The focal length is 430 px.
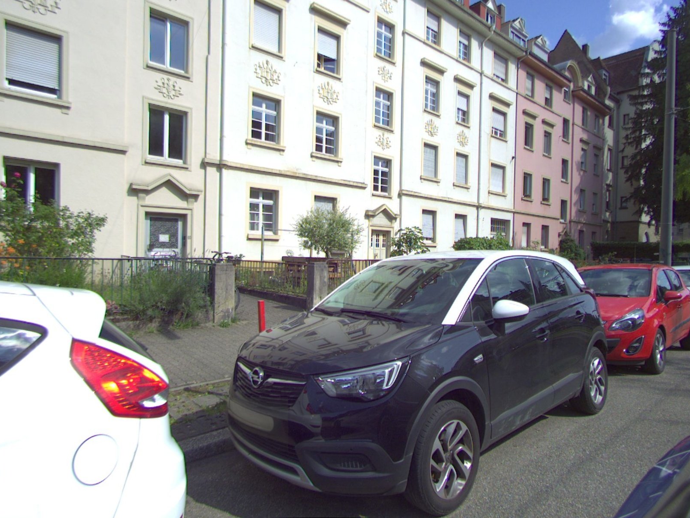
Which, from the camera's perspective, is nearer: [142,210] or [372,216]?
[142,210]

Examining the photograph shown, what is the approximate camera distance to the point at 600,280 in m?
8.03

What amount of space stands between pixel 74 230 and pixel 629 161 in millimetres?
45557

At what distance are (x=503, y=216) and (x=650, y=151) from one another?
16.8m

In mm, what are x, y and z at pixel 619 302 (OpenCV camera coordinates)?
(3837, 582, 6209)

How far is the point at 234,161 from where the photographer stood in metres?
14.3

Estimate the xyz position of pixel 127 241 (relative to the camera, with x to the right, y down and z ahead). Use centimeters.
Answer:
(-633, -48, 1215)

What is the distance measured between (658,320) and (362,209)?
43.5ft

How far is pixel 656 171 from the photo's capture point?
35.4 m

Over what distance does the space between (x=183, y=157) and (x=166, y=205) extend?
65.5 inches

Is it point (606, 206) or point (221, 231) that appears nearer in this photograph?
point (221, 231)

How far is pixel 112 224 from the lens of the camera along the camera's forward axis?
11.8m

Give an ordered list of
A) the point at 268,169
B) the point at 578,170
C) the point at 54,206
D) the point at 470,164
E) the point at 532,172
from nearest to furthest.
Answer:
the point at 54,206, the point at 268,169, the point at 470,164, the point at 532,172, the point at 578,170

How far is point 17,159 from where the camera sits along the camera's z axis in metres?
10.4

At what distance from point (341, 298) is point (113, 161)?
34.6ft

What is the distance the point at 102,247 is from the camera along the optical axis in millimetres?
11619

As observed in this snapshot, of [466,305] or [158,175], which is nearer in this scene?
[466,305]

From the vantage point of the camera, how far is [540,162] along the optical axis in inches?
1179

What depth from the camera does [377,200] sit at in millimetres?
19201

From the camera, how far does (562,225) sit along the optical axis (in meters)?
32.9

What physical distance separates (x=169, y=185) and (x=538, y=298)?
37.7ft

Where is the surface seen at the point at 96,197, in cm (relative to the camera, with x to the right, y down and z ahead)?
(-686, -161, 1147)

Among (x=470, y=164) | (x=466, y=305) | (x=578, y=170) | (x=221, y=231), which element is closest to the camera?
(x=466, y=305)
